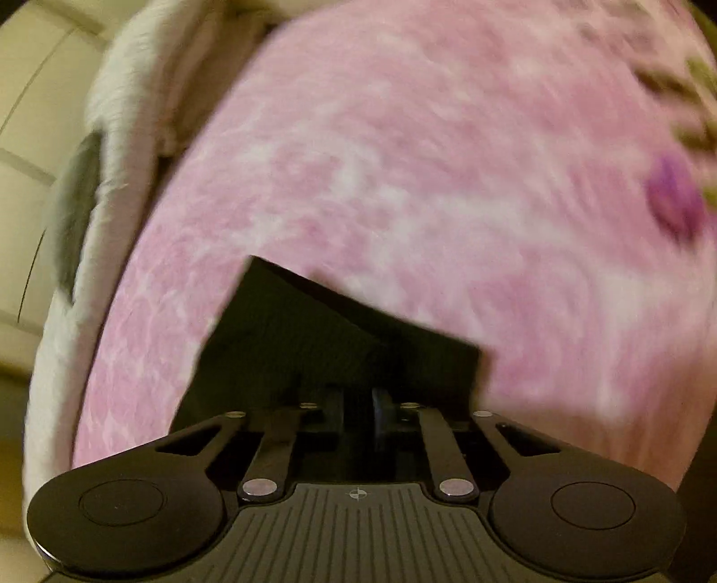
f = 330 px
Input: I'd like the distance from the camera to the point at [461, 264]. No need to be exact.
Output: 0.20 m
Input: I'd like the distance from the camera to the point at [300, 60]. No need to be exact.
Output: 0.46 m
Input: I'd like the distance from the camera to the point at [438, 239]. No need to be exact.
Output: 0.21 m
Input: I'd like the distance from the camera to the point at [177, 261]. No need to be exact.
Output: 0.45 m
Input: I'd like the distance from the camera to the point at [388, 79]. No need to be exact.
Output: 0.31 m
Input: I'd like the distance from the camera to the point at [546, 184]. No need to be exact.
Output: 0.18 m
